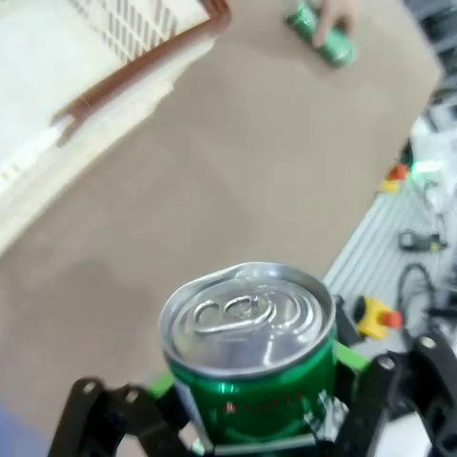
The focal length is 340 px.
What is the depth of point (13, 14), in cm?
29.1
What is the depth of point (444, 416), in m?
0.08
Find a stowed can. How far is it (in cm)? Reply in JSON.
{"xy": [248, 328], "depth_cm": 10.5}
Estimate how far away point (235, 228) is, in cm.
45.3
